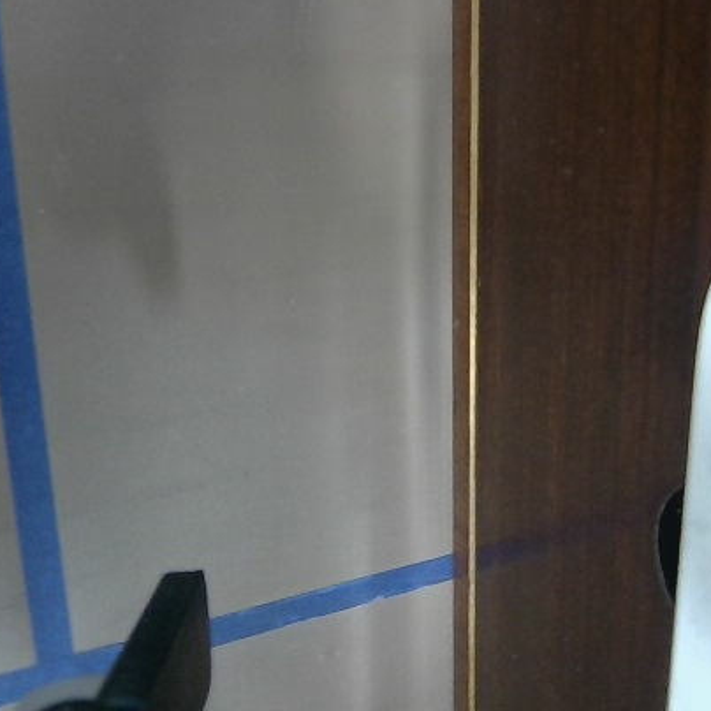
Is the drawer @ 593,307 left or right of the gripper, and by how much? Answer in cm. Right: 3.9 cm
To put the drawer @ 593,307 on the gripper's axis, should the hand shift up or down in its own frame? Up
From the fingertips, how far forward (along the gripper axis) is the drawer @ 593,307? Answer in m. ~0.048 m
